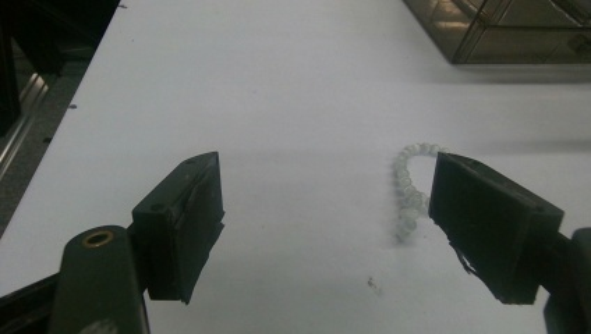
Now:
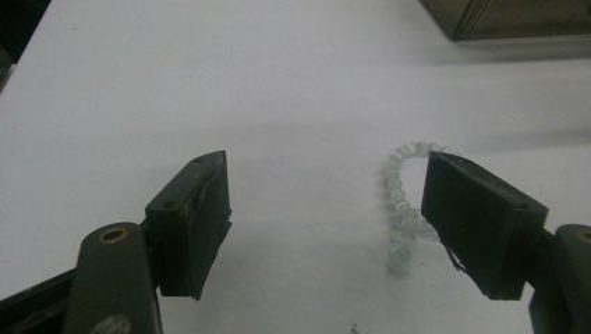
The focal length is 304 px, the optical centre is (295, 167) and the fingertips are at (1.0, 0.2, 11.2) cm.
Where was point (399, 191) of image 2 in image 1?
[407, 179]
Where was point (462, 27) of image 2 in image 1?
[460, 53]
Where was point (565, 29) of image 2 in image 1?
[548, 59]
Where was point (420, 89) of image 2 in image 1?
[424, 102]
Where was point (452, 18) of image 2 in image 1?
[452, 46]
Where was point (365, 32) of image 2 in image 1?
[377, 54]
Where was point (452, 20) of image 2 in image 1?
[452, 47]
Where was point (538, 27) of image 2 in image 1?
[525, 56]
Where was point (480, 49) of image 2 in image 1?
[476, 72]
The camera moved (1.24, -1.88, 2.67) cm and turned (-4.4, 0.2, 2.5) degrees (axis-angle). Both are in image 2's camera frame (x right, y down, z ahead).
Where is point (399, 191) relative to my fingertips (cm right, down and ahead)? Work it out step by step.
In image 1: (407, 179)
Lens distortion: small
With the camera's turn undone = (407, 179) rotated by (4.4, -0.2, -2.5) degrees = (406, 151)
Parallax in y = 151 - 191 = -40 px
Pixels from centre = 151 - 167 = -16 px
Depth = (focal length × move down - pixels from centre × move ahead) / parallax = (304 × (-1.88) - (-16) × 2.67) / (-40) = (-571.52 - (-42.72)) / (-40) = -528.8 / (-40) = 13.2 cm
Right of the camera = (x - centre x) × depth / focal length = (399 - 295) × 13.2 / 304 = 4.5 cm
Down from the camera = (y - centre y) × depth / focal length = (191 - 167) × 13.2 / 304 = 1.0 cm
Offset = (right, down, depth) - fingertips = (4.5, 1.0, 13.2) - (1.0, 0.2, 11.2) = (3.5, 0.8, 2.0) cm
Between the fingers? no
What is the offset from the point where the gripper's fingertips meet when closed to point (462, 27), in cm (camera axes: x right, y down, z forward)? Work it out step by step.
In image 1: (460, 53)
Lens distortion: small, but there's too little parallax to triangulate reliably
Depth by eye ≈ 19.7 cm
Right of the camera = (x - centre x) × depth / focal length = (462 - 295) × 19.7 / 304 = 10.8 cm
Down from the camera = (y - centre y) × depth / focal length = (27 - 167) × 19.7 / 304 = -9.1 cm
Offset = (right, down, depth) - fingertips = (10.8, -9.1, 19.7) - (1.0, 0.2, 11.2) = (9.8, -9.3, 8.5) cm
Between the fingers? no
